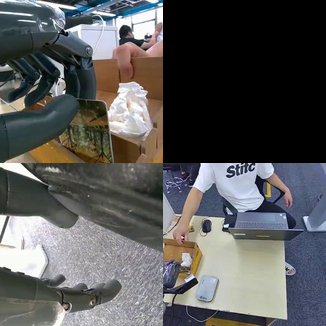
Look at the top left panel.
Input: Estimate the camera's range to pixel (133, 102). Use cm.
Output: About 15.5 centimeters.
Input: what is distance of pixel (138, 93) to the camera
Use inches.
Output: About 6.2 inches.
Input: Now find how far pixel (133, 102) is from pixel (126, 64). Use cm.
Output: About 8.1 centimeters.
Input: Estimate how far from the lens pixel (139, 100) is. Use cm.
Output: About 15.6 centimeters.
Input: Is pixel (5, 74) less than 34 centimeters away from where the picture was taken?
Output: No.
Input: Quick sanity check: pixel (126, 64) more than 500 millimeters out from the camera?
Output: No.
